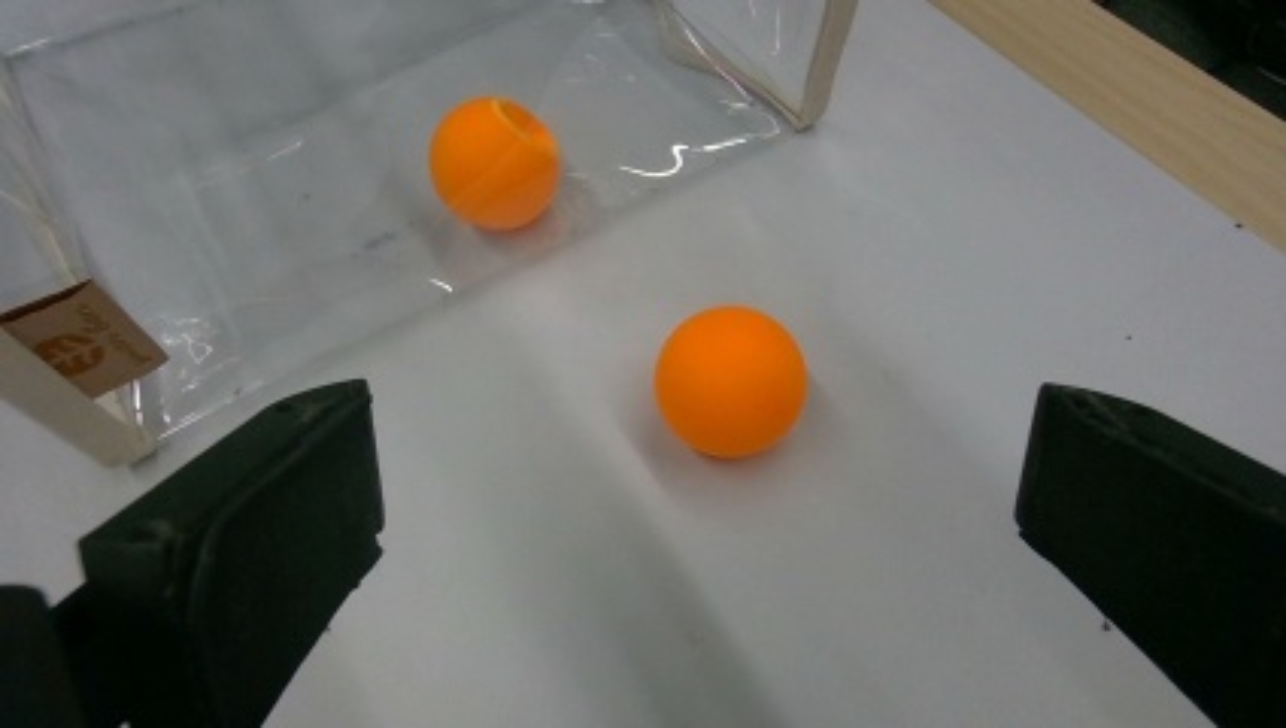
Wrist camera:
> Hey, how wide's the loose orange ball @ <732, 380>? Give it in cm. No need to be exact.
about 4 cm
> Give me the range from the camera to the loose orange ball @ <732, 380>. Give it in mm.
about 162 mm
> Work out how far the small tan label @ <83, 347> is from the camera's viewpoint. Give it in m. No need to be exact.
about 0.15 m
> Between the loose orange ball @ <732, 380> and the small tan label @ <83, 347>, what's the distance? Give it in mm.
about 148 mm
